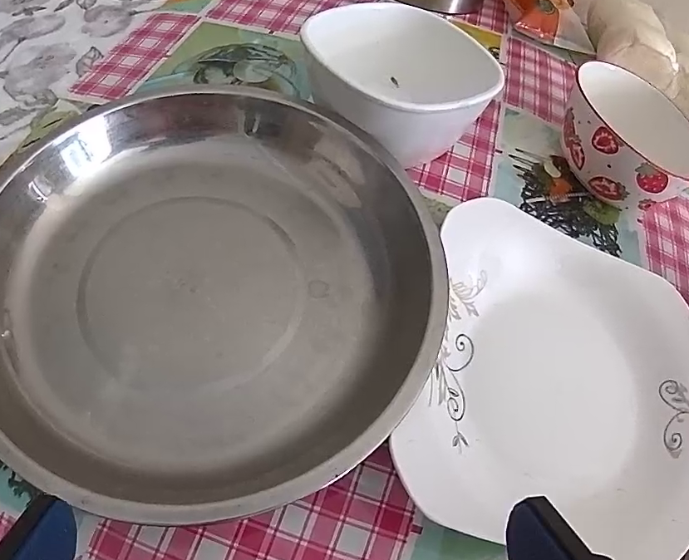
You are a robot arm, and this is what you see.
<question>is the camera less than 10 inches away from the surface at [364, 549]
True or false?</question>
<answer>True</answer>
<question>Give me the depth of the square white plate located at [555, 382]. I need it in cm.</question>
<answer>Approximately 24.1 centimetres</answer>
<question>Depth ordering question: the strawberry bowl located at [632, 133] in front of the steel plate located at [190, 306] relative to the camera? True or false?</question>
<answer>False</answer>
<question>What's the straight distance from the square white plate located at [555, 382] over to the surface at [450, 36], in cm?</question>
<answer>Approximately 22.3 centimetres</answer>
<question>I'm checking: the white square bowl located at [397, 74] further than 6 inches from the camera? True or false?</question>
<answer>True</answer>
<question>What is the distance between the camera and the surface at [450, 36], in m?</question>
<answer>Approximately 0.306 metres</answer>
